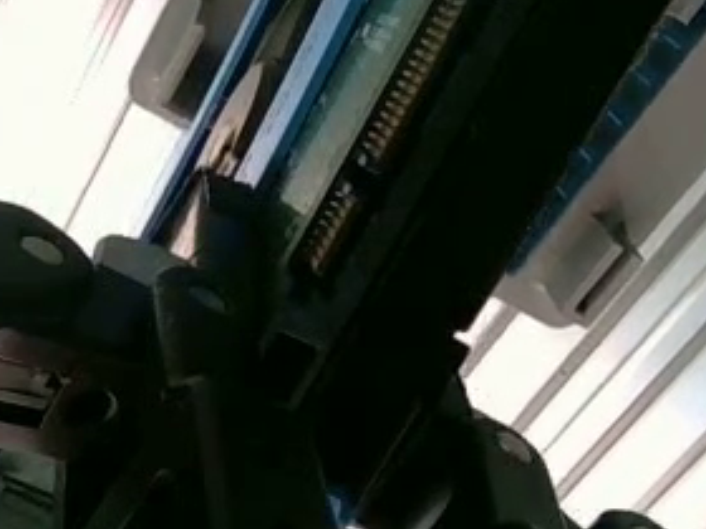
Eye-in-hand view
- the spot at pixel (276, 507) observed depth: 3 inches.
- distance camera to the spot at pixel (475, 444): 5 inches.
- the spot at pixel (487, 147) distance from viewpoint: 4 inches.
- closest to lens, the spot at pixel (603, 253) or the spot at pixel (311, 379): The spot at pixel (311, 379).
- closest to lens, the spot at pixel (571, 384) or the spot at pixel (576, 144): The spot at pixel (576, 144).
